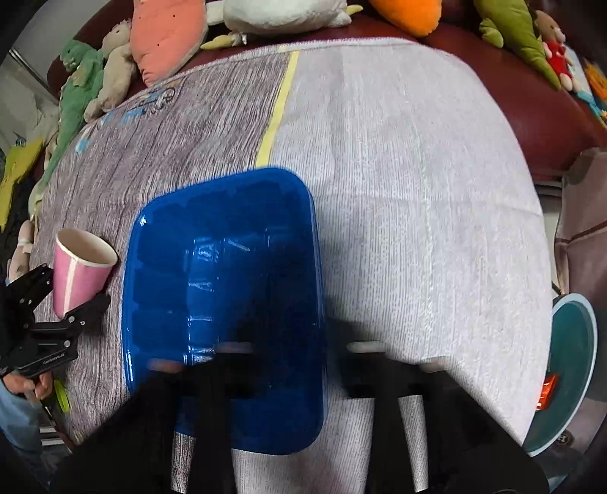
Guess how far the point at x=187, y=329 is from the lens. Answer: about 15.2 cm
Now find how far the point at x=491, y=254 is from the point at x=464, y=215. Answer: about 3.5 cm
Please tell me the depth of the point at x=159, y=372 as seen from the camera. Answer: about 6.3 cm
What distance separates the point at x=187, y=329 from the point at x=159, y=372? Answer: about 9.6 cm
How far off is the point at x=448, y=124 from whoever took this picture? Answer: about 15.9 cm
In this picture, how far from the camera is the point at x=456, y=325? Answer: about 11.9 cm
From the camera, how far is the point at x=257, y=173? Answer: about 12.3 cm
How far into the scene is the point at x=464, y=215, counting from the camera? Answer: about 13.7 cm
